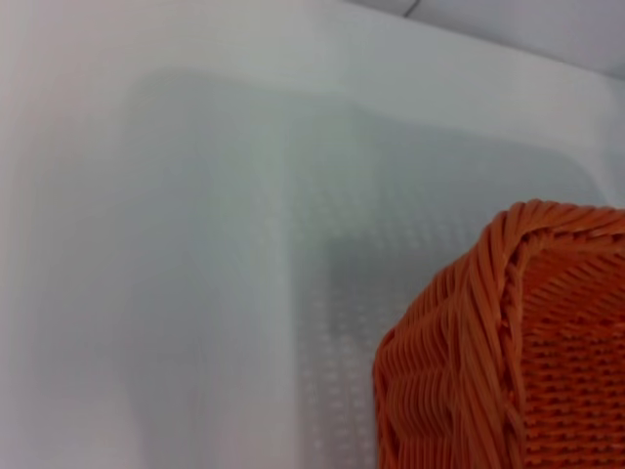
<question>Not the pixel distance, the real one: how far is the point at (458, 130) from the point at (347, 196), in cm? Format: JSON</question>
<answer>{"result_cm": 10.5}</answer>
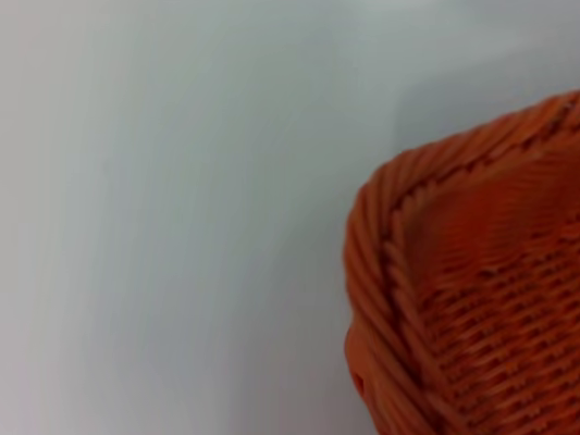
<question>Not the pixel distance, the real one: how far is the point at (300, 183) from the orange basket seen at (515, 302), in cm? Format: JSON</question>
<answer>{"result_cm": 9.6}</answer>
